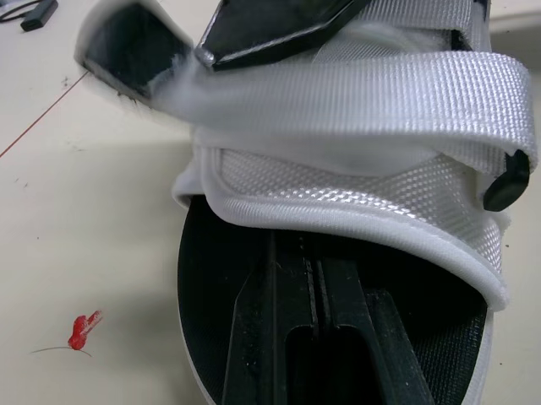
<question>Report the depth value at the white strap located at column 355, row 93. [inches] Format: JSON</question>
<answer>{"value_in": 2.7}</answer>
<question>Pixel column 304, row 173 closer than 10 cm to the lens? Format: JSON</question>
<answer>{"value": true}</answer>
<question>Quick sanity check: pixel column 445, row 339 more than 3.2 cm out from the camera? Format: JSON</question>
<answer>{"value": true}</answer>
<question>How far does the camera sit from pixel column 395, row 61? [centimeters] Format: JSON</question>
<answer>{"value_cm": 7.0}</answer>
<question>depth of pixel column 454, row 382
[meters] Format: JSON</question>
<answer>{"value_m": 0.075}</answer>
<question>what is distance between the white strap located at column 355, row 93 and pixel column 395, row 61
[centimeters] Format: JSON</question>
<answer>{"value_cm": 1.2}</answer>
